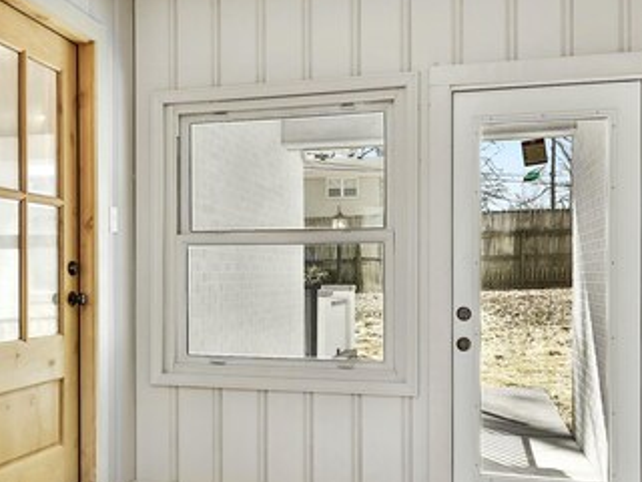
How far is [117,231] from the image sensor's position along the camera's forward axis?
3362 millimetres

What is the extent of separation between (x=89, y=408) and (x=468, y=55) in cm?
227

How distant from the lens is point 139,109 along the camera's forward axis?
356 cm

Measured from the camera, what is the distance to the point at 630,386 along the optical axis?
3097 mm

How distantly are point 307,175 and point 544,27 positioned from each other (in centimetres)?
117

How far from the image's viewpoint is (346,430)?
332cm

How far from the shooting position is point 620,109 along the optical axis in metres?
3.15

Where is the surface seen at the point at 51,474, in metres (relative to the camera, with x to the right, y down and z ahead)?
(-1.13, 0.98, 2.93)

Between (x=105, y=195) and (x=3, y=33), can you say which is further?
(x=105, y=195)

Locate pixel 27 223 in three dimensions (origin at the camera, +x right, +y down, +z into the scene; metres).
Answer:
(-1.16, -0.07, 2.79)

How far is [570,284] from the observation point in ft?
10.3

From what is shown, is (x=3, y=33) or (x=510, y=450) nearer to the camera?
(x=3, y=33)

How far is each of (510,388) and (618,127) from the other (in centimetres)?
116

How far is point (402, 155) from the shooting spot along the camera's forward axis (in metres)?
3.31

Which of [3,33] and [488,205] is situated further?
[488,205]

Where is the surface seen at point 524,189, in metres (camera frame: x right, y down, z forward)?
(0.85, -0.21, 3.20)

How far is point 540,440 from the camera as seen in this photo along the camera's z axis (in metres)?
3.16

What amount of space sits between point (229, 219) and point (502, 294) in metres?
1.28

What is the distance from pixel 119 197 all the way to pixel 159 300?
20.8 inches

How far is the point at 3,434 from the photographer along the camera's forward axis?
2.62 meters

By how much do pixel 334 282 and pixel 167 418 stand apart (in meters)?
1.06
